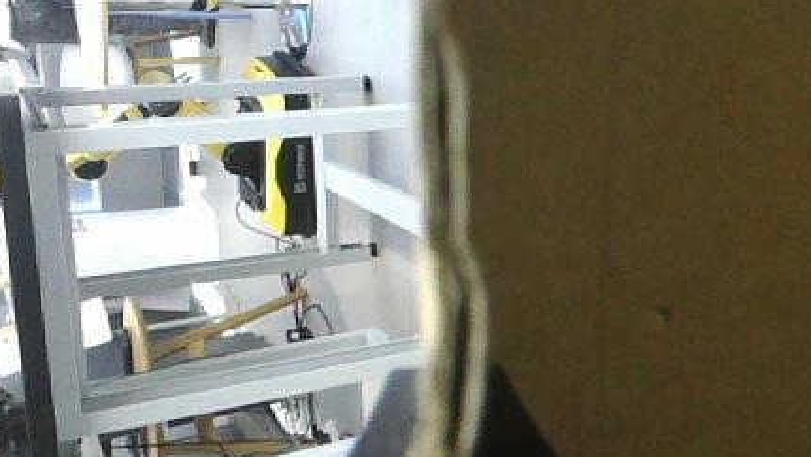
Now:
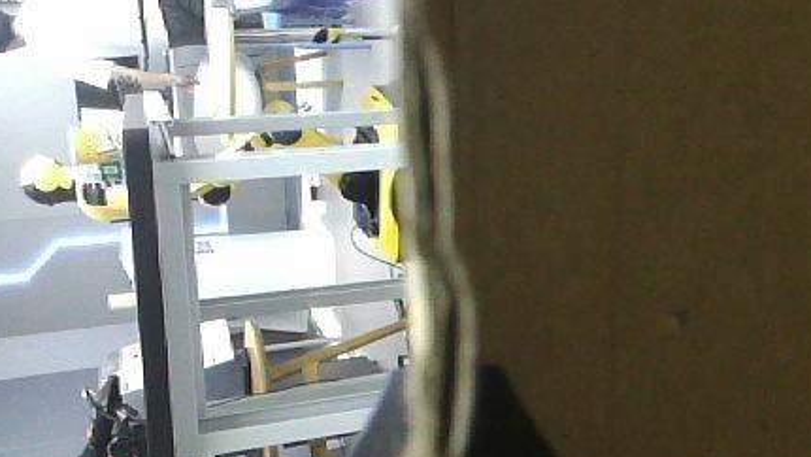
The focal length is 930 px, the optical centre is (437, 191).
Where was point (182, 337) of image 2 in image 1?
[61, 317]
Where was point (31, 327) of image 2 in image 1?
out of view
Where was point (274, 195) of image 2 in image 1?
[151, 169]
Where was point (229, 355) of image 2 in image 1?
[107, 336]
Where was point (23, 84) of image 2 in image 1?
out of view
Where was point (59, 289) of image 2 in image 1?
out of view
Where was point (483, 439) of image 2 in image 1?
on the gripper
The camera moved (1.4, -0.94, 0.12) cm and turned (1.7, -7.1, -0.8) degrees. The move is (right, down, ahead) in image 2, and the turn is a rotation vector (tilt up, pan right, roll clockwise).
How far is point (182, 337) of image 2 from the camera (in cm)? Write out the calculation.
Same point in image 1: (61, 317)
Lens distortion: small
With the camera's turn undone = (61, 317) rotated by (-1.7, 7.1, 0.8) degrees = (186, 335)
Shift in x = 186 - 182 = 4 px, too small to triangulate
Estimated depth ~ 191.8 cm
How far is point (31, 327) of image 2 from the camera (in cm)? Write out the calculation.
Same point in image 1: out of view, so can't triangulate
Estimated depth ~ 531.0 cm
